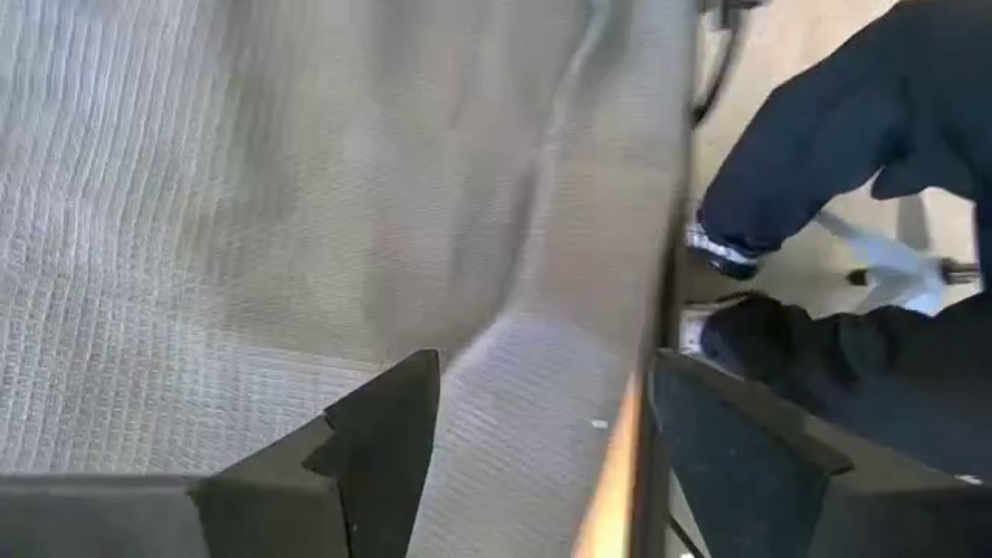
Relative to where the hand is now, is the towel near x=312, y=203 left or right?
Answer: left
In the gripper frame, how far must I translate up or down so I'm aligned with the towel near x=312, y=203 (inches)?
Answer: up by 0.7
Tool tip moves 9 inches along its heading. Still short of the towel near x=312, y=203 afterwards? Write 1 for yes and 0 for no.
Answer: 0
